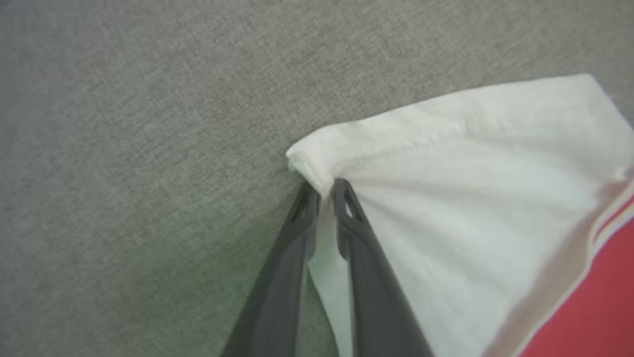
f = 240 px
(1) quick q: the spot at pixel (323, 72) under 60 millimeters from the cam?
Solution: No
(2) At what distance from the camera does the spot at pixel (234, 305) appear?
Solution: ~85 millimeters
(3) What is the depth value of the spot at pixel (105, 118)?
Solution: ~79 millimeters
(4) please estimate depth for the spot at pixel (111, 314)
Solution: ~83 millimeters
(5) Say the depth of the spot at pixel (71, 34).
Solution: ~78 millimeters
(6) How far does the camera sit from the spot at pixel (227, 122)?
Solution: ~81 millimeters
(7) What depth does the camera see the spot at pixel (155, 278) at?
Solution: ~83 millimeters
